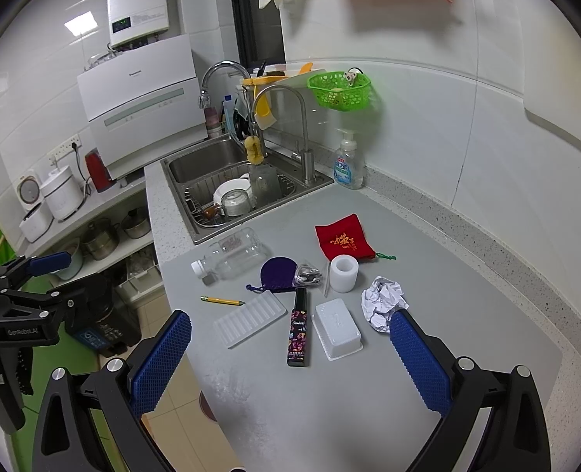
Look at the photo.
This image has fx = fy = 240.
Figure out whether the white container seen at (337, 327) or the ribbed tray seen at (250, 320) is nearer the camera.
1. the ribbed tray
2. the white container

2. the white container

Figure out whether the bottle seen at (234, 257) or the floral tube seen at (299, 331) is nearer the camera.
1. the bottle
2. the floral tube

2. the floral tube

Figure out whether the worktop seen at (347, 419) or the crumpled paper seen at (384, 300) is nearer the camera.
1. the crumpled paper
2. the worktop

2. the worktop

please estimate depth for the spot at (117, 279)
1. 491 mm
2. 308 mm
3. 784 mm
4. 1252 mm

4. 1252 mm

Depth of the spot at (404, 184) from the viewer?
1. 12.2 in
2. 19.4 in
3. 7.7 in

2. 19.4 in

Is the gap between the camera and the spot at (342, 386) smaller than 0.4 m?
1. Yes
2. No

1. Yes

